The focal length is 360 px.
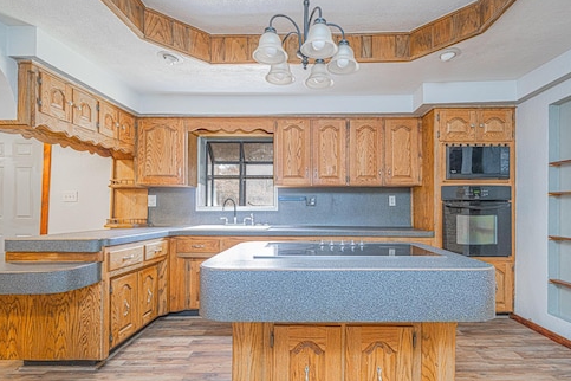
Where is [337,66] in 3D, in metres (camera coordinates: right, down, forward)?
(0.27, -0.62, 1.83)

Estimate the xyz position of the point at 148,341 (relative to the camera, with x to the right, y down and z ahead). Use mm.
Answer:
(-1111, 1241, 3031)

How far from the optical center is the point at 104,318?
8.48 ft

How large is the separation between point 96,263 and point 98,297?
0.81ft

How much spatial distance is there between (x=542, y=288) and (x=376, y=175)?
1.83 metres

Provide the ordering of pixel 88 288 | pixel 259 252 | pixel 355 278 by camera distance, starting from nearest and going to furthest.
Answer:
pixel 355 278 < pixel 259 252 < pixel 88 288

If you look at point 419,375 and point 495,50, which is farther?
point 495,50

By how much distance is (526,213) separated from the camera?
3226mm

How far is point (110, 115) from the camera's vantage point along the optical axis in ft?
11.8

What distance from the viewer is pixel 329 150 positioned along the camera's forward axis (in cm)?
386

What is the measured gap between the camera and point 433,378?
1.46m

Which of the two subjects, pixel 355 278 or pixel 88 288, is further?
pixel 88 288

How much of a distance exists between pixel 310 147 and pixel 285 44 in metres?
1.28

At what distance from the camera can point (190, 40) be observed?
2.86m

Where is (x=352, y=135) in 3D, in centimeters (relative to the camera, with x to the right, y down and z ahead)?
(73, -59, 384)

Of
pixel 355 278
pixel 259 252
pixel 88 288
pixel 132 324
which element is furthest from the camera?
pixel 132 324

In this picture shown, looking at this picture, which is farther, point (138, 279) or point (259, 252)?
point (138, 279)

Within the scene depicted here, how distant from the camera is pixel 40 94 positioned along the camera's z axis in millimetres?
2714

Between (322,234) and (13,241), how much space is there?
7.60 feet

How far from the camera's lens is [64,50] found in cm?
287

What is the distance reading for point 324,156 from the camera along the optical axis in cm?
387

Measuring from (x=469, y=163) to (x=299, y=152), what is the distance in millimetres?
1727

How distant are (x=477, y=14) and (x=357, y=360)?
7.46 ft
